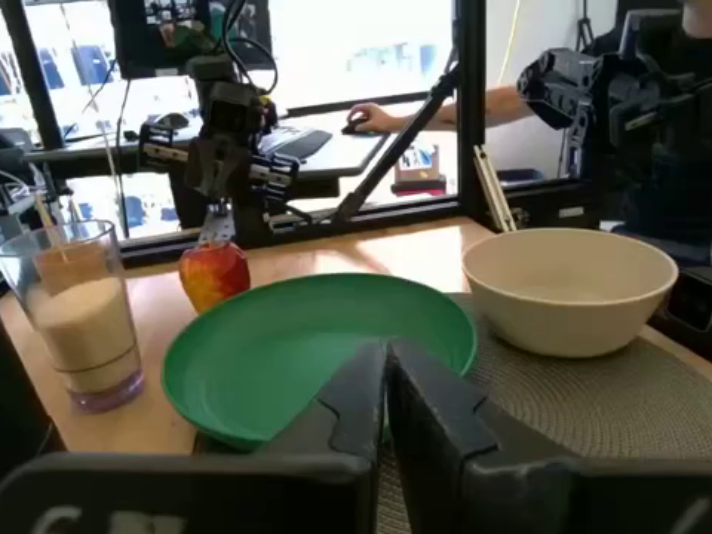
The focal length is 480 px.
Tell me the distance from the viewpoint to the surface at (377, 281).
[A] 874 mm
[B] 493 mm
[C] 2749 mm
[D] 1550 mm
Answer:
B
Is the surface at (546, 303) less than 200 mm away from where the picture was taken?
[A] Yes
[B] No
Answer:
B
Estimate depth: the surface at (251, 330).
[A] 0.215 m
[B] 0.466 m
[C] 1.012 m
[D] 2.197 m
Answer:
B
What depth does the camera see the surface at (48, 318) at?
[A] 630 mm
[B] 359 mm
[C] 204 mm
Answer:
B
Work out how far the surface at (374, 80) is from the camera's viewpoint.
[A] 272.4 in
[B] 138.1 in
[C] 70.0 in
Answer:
B
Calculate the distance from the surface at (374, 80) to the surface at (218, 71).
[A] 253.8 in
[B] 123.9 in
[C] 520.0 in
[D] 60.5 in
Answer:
B
